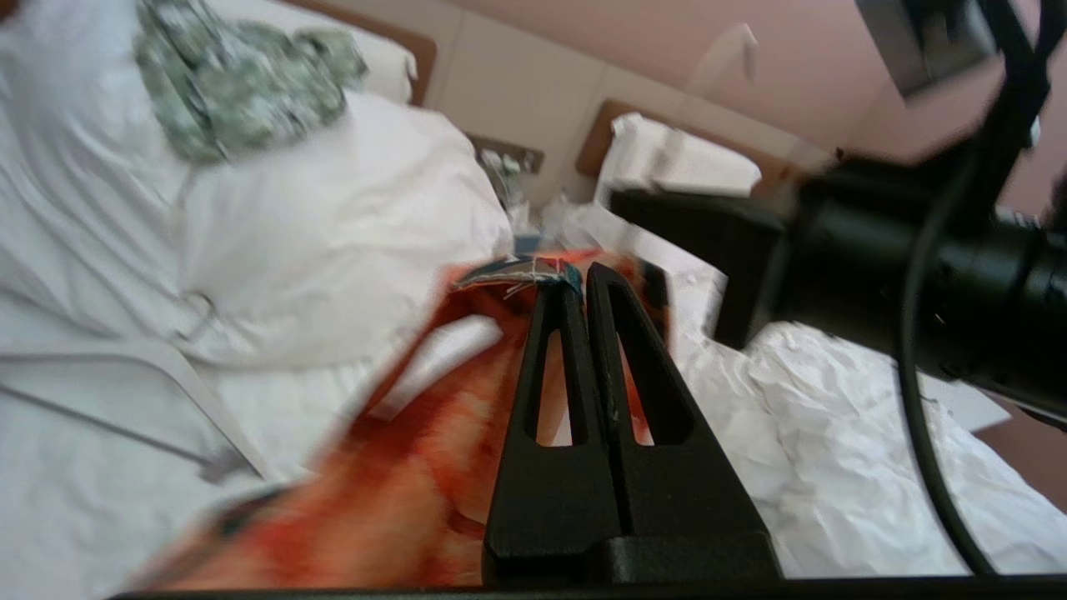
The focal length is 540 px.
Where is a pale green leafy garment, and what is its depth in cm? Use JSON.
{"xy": [246, 82], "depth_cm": 86.0}
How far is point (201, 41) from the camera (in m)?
0.846
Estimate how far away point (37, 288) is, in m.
0.818
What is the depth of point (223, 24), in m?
0.901
